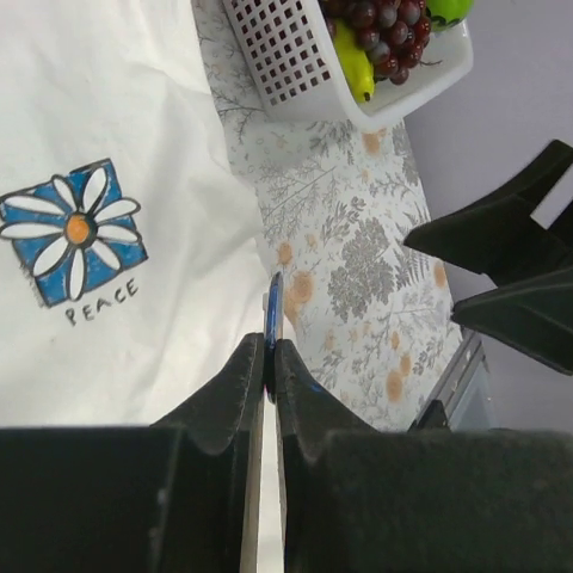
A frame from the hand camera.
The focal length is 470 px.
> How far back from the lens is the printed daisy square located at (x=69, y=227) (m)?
0.284 m, roughly.
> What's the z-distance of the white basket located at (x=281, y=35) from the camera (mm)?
I'd say 365 mm.
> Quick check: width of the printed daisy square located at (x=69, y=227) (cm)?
About 7.5 cm across.
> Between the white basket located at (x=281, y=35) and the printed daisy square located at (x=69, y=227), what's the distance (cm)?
Roughly 22.3 cm.
